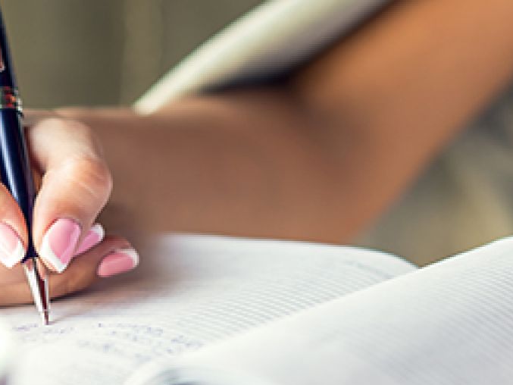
From where the picture was taken, the pen barrel at (14, 164) is about 41.8 cm away.
The spot at pixel (370, 258) sits 43.3 cm from the camera.
Along the camera's viewing axis, the spot at pixel (229, 144) is 57.7 cm out.
